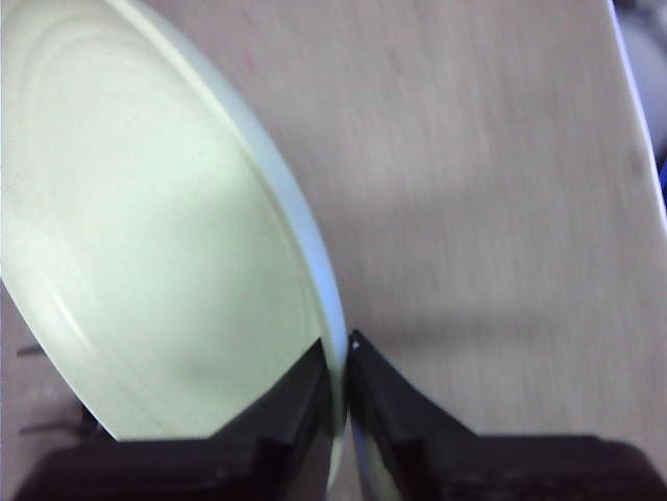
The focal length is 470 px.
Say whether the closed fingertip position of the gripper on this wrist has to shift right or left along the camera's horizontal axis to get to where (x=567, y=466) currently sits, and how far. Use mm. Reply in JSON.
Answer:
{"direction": "right", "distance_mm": 25}

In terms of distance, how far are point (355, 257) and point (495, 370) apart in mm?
118

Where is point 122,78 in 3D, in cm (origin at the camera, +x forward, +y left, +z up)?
(12.8, 5.9, 4.6)

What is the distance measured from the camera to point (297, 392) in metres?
0.094

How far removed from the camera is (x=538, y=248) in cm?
28.1

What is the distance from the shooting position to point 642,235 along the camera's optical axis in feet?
0.840

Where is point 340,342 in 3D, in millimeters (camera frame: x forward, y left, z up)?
(111, 0, -21)

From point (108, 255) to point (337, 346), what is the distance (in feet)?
0.358

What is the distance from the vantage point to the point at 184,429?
0.186m

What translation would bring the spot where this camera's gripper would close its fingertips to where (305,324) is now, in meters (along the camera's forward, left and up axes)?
(0.000, 0.010, 0.006)

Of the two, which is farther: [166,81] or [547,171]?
[547,171]

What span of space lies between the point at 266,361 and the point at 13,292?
0.134m

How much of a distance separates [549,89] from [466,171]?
66mm

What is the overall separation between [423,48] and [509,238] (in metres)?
0.140

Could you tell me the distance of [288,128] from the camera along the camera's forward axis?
0.372 m

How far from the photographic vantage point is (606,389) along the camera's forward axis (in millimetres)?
260

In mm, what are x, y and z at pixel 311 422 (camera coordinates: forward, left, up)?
(89, 6, -32)

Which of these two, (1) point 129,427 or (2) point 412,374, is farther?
(2) point 412,374

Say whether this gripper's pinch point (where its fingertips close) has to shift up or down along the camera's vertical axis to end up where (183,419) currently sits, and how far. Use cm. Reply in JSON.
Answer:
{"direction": "down", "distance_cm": 3.8}

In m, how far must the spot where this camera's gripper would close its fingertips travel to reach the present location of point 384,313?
0.195

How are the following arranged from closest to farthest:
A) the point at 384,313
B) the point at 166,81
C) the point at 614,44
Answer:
the point at 166,81 → the point at 614,44 → the point at 384,313

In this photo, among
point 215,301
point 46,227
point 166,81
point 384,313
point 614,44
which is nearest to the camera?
point 166,81

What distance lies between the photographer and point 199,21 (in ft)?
1.395

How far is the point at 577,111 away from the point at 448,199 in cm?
8.8

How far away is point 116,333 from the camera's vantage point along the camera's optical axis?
19.5cm

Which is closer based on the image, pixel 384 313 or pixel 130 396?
pixel 130 396

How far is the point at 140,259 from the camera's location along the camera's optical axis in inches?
6.49
